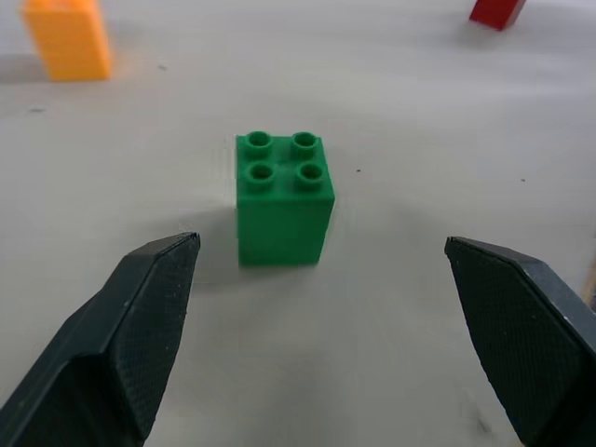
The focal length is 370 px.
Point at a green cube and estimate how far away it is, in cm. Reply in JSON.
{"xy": [282, 197], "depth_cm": 11.7}
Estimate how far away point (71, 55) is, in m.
0.201
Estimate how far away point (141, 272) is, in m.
0.070
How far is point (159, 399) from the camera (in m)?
0.071
